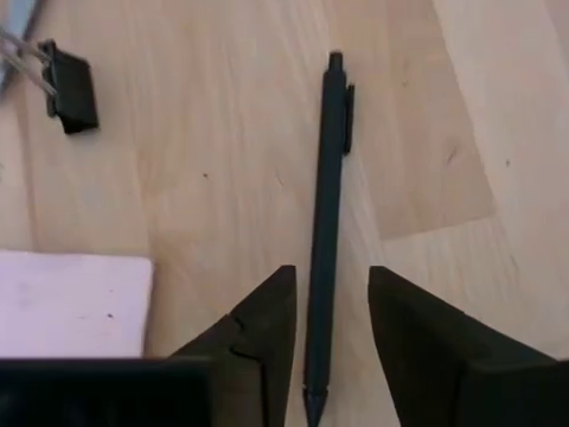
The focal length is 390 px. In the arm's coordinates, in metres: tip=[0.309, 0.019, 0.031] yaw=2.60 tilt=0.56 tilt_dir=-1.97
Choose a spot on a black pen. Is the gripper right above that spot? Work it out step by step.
Black pen: at (324, 225)
Where the gripper would land: (331, 283)
Offset right in the image ≈ -0.003 m
Offset up in the image ≈ 0.022 m
Image right, in the arm's axes = (cos(yaw), sin(yaw)) = (cos(2.60), sin(2.60)) = (-0.857, 0.516)
Image up, in the arm's axes = (-sin(yaw), cos(yaw)) = (-0.516, -0.857)
Move = offset right × image right + offset up × image up = -0.003 × (-0.857, 0.516) + 0.022 × (-0.516, -0.857) = (-0.009, -0.020) m
Target = tip + move = (0.309, 0.019) + (-0.009, -0.020) = (0.300, -0.001) m
Length of the move = √((-0.009)² + (-0.020)²) = 0.022 m
Lined up (within 0.02 m)? 0.022 ≥ 0.02, so no
